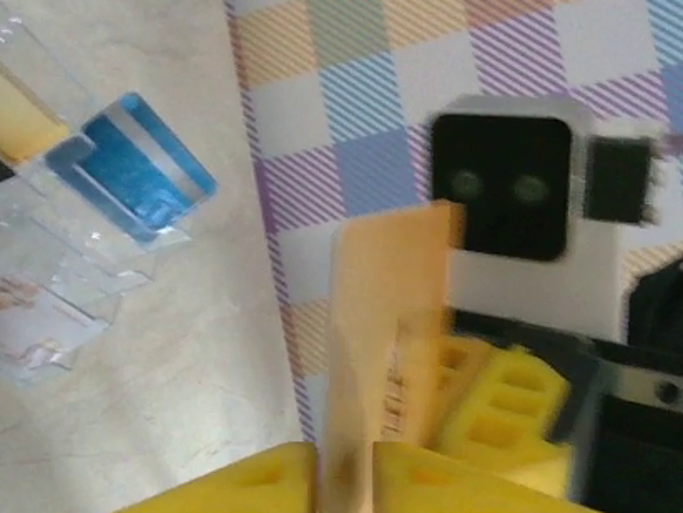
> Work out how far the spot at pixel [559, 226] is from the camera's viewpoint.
176 millimeters.
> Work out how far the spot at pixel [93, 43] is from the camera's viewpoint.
479 millimeters.
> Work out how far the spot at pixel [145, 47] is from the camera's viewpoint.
548 millimeters.
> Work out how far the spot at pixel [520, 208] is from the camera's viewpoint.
178 millimeters.
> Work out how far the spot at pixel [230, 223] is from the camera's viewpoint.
643 millimeters.
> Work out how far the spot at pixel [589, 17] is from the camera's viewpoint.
660 millimeters.
